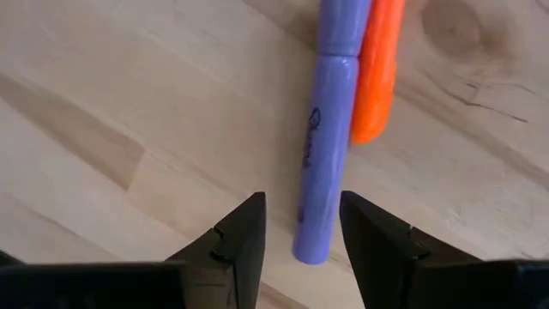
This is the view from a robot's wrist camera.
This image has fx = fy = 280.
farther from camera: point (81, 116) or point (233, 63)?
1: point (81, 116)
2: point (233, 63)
1
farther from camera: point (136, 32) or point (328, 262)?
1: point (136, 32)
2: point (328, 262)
2
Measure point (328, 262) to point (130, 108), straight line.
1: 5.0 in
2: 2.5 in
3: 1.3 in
1
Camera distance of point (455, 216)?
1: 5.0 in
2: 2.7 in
1
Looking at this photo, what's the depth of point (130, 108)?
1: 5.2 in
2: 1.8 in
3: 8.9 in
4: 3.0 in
1
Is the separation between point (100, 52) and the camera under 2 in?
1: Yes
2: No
2
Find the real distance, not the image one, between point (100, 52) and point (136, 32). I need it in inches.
0.8 in
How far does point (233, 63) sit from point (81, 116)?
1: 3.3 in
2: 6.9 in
1
